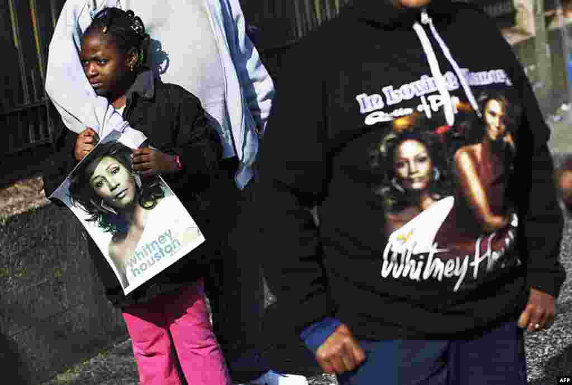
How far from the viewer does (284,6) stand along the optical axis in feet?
24.5

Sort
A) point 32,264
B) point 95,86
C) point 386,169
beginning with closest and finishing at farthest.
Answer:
point 386,169
point 95,86
point 32,264

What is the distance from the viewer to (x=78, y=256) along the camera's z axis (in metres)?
5.47

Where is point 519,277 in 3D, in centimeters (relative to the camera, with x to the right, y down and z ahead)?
(58, 21, 287)

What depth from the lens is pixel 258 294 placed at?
4691 mm

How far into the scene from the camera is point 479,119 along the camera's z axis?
2.72m

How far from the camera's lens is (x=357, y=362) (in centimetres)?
273

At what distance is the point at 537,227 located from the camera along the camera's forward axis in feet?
9.59

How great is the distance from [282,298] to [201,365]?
1.54m

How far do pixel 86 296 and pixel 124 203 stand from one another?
1.69m

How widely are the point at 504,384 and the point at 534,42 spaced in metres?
8.32

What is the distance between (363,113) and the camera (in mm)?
2672

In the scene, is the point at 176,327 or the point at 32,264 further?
the point at 32,264

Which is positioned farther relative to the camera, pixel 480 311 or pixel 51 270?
pixel 51 270

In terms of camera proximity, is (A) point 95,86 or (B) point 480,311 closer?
(B) point 480,311

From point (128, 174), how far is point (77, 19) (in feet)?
2.05

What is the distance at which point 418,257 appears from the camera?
2682mm

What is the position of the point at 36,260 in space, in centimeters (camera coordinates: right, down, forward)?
(-113, 30, 525)

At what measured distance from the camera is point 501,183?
2.74 m

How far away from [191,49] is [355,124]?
167cm

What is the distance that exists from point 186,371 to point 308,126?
1782mm

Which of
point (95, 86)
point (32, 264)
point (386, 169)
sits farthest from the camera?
point (32, 264)

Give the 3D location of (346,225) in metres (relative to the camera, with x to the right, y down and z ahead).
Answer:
(0.14, 0.08, 2.75)
